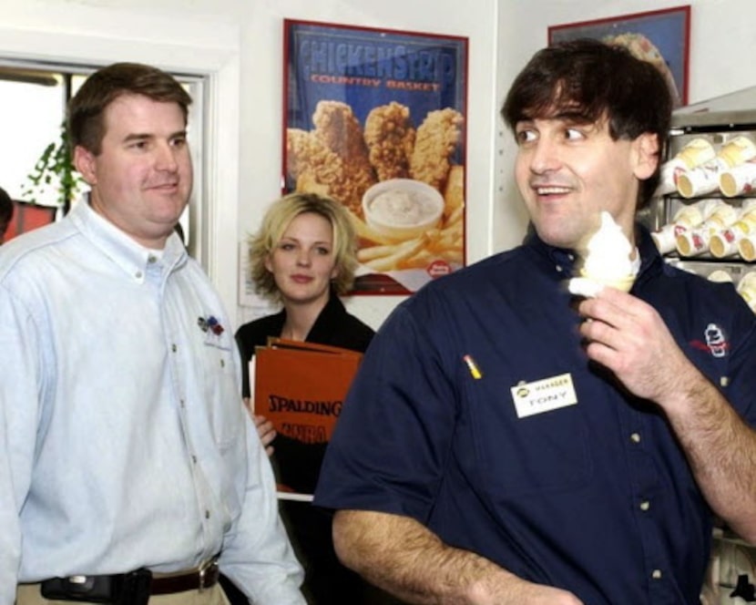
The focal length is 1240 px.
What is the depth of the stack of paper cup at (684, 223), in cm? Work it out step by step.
Edge pixels: (660, 253), (720, 199)
Actual span ≈ 22.0 cm
Span in the image = √((720 - 660)² + (253 - 199)²) = 81 px
Distance = focal length × actual span / span in the image = 1240 × 22.0 / 81 = 336.8 cm
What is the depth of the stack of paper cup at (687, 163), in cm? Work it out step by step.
Edge pixels: (654, 194), (711, 143)
Actual span ≈ 20.8 cm
Span in the image = √((711 - 654)² + (194 - 143)²) = 76 px
Distance = focal length × actual span / span in the image = 1240 × 20.8 / 76 = 339.4 cm
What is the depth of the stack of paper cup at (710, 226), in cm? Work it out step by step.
Edge pixels: (677, 251), (740, 211)
Actual span ≈ 20.1 cm
Span in the image = √((740 - 677)² + (251 - 211)²) = 75 px
Distance = focal length × actual span / span in the image = 1240 × 20.1 / 75 = 332.3 cm
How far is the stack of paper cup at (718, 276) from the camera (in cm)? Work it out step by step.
Edge pixels: (707, 277), (732, 277)
Actual span ≈ 6.7 cm
Span in the image = 732 - 707 = 25 px
Distance = focal length × actual span / span in the image = 1240 × 6.7 / 25 = 332.3 cm
